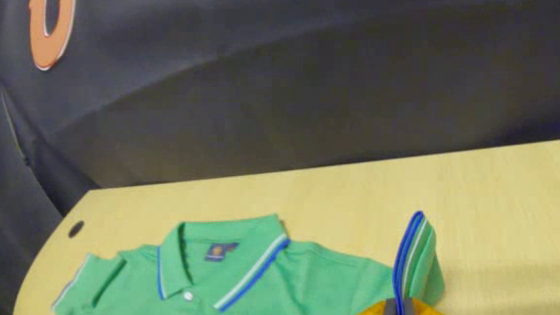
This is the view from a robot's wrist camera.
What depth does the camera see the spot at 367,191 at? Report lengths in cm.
31.8
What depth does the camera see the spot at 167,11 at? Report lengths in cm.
33.5
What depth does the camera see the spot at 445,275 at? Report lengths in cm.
19.0
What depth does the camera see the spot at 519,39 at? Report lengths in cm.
21.1
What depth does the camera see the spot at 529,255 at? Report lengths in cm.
16.4
